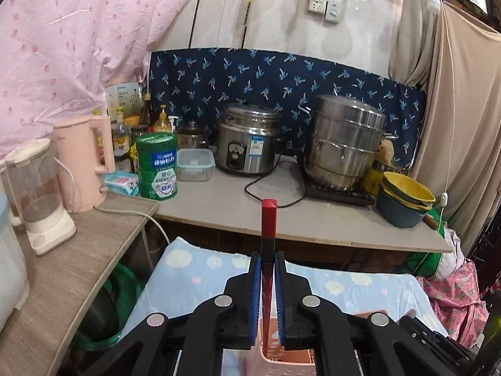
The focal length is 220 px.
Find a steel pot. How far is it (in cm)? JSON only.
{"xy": [247, 142], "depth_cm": 77.2}
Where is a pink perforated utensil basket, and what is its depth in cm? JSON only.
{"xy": [283, 370], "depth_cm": 19.4}
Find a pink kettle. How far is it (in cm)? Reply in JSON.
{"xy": [89, 196], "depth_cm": 45.2}
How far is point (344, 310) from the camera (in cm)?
40.7
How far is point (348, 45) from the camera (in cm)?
89.9
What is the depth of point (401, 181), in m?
0.79
